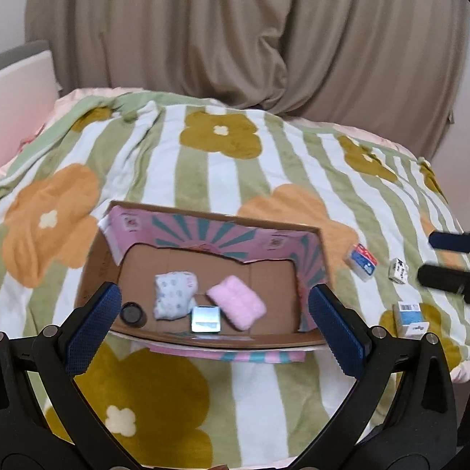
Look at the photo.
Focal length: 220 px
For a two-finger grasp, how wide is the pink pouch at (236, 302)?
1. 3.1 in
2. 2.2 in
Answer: 2.
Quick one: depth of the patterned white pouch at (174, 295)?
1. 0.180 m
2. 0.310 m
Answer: 2.
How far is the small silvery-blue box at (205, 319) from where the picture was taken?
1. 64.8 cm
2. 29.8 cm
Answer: 2.
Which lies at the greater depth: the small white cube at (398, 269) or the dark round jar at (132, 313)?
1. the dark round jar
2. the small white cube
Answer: 2.
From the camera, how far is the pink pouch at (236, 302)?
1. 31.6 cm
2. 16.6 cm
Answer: 1.
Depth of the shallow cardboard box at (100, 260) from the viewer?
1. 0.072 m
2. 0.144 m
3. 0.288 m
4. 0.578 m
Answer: 3.
